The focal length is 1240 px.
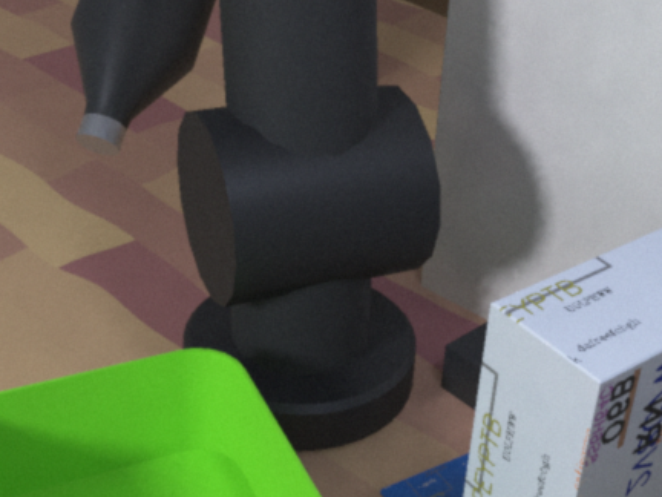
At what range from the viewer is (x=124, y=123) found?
845mm

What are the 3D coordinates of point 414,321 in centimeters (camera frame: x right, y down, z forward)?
(5.5, 4.8, 80.9)

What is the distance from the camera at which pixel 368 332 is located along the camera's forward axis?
2.429ft

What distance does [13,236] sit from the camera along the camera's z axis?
0.87 m

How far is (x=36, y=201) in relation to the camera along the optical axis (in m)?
0.91

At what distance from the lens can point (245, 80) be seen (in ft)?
2.06

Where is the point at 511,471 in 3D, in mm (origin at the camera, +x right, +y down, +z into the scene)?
(73, 90, 496)

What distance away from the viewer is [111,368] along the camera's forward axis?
2.109ft

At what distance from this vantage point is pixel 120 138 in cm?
84.2

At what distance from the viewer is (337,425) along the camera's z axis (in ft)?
2.27

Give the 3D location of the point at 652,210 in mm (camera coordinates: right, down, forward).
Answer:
(182, -21, 693)

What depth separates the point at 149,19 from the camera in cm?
83.2
